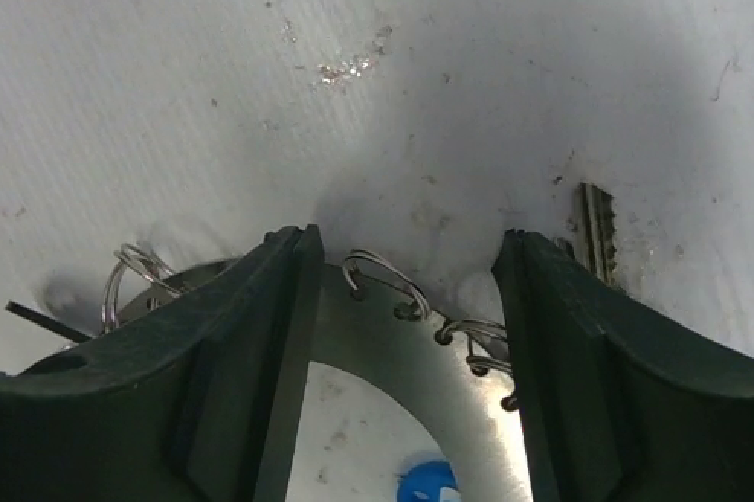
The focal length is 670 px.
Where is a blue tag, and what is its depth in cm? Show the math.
Location: (429, 499)
Endpoints: (397, 495), (460, 495)
Size in the image = 460 - 397 = 63 px
Actual size ≈ 1.7 cm
Depth = focal length * actual size / size in the image = 670 * 1.7 / 63 = 18.1 cm
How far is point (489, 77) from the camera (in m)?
0.140
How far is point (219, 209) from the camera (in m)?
0.161
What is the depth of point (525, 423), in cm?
12.9
